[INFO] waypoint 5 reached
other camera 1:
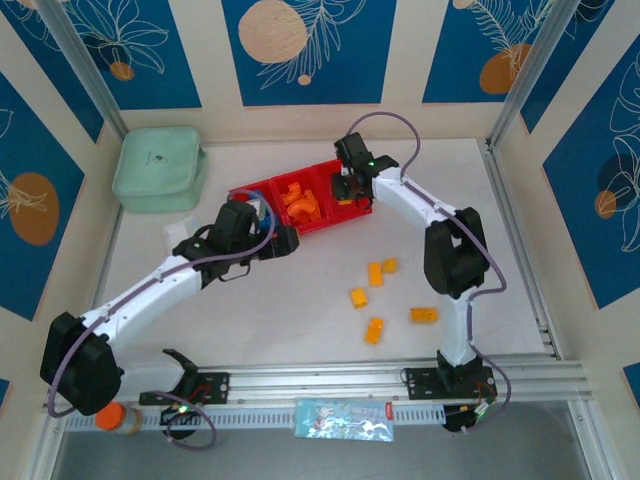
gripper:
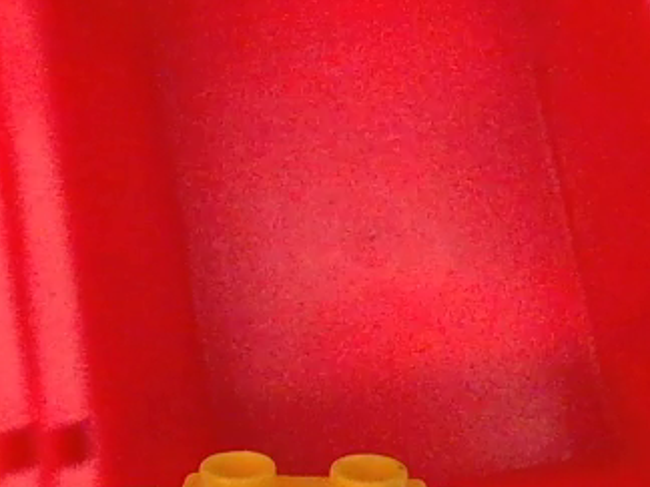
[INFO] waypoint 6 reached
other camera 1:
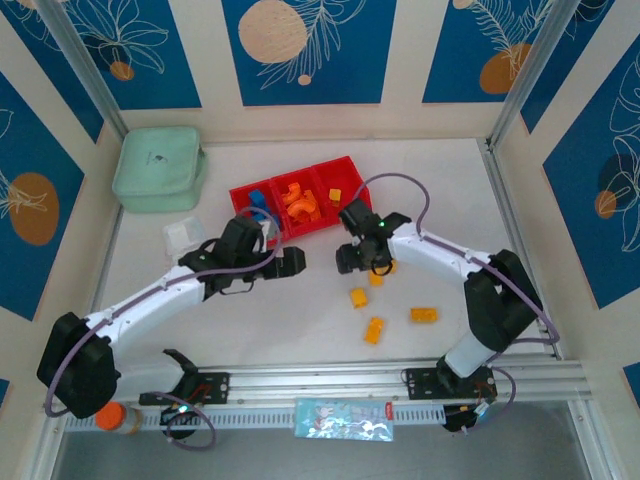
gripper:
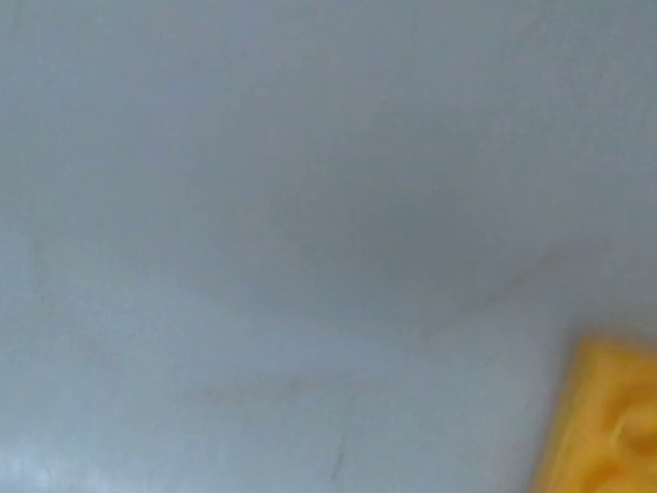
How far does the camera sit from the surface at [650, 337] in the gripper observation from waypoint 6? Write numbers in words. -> six inches
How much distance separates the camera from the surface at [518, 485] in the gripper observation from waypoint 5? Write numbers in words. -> seven inches
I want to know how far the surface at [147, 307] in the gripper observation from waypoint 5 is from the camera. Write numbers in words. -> seven inches
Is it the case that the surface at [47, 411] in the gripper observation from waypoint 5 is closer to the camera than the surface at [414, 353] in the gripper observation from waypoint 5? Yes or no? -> yes
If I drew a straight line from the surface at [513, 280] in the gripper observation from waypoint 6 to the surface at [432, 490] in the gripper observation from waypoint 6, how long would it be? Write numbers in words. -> two inches
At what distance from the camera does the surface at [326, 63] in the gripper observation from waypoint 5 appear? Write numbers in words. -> eight inches
